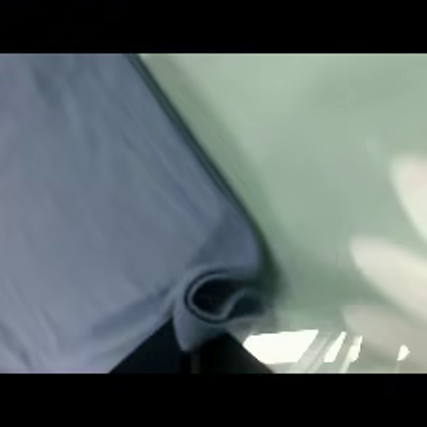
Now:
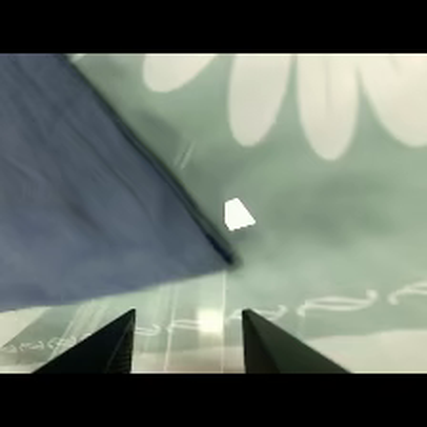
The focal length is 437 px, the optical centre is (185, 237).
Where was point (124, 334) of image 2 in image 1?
on the gripper
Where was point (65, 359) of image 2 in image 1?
on the gripper
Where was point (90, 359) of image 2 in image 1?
on the gripper
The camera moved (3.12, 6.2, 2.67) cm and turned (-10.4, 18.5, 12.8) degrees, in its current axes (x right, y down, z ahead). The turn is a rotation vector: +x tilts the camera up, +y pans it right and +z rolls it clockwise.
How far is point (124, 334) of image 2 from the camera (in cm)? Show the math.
Same point in image 1: it moves with the camera, so can't triangulate
Depth ≈ 16.8 cm
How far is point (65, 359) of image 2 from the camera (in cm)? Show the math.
Same point in image 1: it moves with the camera, so can't triangulate
Depth ≈ 14.0 cm
